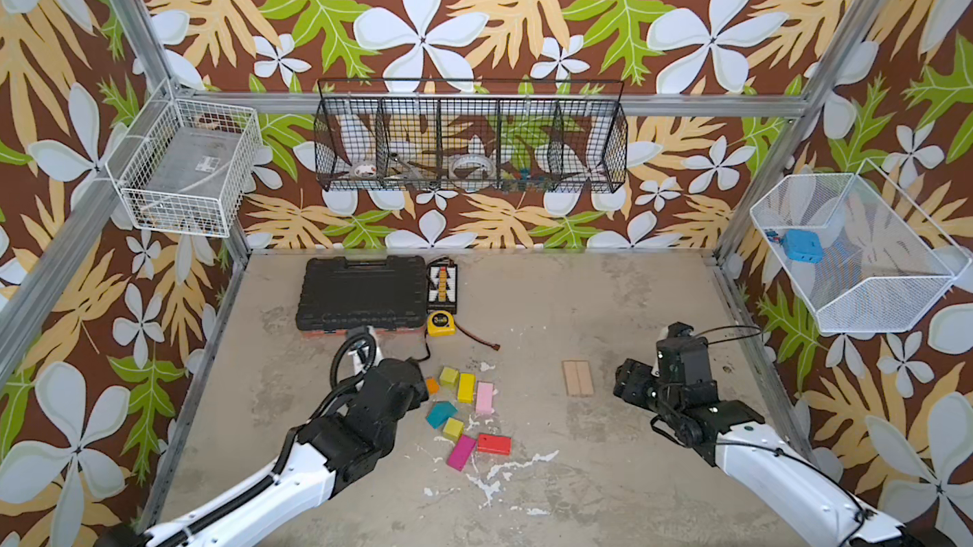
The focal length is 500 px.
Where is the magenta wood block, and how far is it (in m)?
(459, 456), 0.904 m
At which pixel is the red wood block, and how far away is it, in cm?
(496, 445), 92.0 cm
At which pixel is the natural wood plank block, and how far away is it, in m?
(578, 379), 0.990 m
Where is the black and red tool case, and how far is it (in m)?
(338, 296), 1.098 m
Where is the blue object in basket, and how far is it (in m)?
(805, 246), 0.874 m
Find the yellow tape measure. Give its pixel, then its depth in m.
(440, 322), 1.070 m
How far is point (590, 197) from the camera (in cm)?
115.3
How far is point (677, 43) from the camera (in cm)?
88.0
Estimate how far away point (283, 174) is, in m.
1.09
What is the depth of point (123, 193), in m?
0.76
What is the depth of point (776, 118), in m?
0.99
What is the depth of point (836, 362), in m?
0.89
